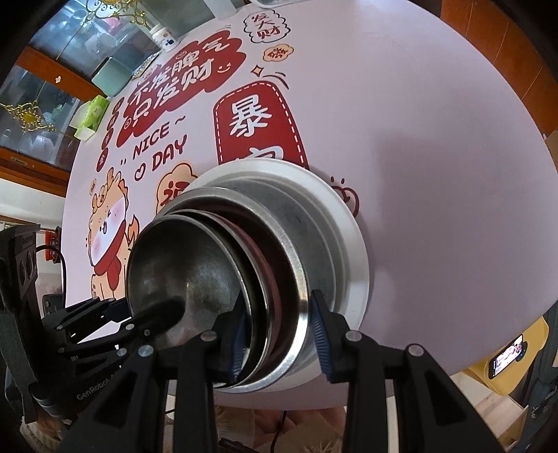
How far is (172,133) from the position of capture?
267 millimetres

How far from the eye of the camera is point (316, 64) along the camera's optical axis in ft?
0.70

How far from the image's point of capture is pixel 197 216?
0.389 feet

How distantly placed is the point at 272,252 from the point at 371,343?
7.2 centimetres

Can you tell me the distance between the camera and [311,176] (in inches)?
6.91

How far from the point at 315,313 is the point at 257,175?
0.14 meters

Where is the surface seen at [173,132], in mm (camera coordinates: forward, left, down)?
(266, 162, -165)

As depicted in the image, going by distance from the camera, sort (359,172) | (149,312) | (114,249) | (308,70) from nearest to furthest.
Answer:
(149,312)
(359,172)
(308,70)
(114,249)

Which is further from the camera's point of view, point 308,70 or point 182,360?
point 308,70

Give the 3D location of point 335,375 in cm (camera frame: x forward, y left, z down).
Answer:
(6.3, -2.0, 4.8)

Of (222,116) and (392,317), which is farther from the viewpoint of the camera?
(222,116)

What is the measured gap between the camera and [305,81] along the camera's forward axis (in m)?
0.21

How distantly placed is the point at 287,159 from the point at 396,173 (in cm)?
10.9

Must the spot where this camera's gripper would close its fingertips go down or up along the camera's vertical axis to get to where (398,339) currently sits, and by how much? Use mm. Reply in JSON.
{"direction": "down", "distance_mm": 53}

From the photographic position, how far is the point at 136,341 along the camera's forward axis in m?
0.10

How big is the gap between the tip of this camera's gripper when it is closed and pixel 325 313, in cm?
4.0

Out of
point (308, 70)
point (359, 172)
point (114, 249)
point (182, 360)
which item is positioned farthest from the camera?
point (114, 249)

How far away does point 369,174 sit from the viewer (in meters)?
0.18

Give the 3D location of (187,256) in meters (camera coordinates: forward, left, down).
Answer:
(0.144, 0.067, 0.012)

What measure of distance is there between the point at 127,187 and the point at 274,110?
265 millimetres

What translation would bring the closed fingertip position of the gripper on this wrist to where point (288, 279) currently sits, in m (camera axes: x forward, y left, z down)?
(-0.012, -0.004, -0.015)

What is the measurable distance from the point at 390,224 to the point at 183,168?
249 millimetres

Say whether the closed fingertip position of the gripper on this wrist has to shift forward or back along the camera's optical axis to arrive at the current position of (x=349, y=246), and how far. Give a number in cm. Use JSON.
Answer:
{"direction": "forward", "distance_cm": 3.2}

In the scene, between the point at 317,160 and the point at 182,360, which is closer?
the point at 182,360

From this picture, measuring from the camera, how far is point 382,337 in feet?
0.52

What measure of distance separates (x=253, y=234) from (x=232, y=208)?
2.4 centimetres

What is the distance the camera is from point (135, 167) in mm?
285
